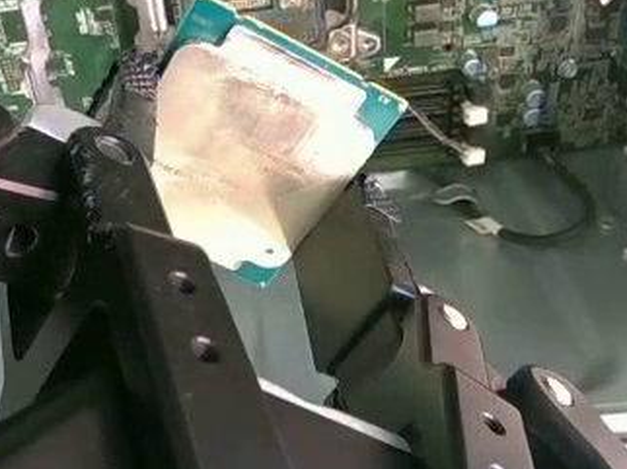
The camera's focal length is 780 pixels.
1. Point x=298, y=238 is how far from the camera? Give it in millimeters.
159 mm
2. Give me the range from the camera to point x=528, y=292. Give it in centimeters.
29.9 cm
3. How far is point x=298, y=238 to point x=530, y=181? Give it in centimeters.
21.3 cm
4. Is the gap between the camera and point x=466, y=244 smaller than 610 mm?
Yes
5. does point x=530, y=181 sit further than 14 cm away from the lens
Yes
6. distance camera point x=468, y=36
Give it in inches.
12.7 in
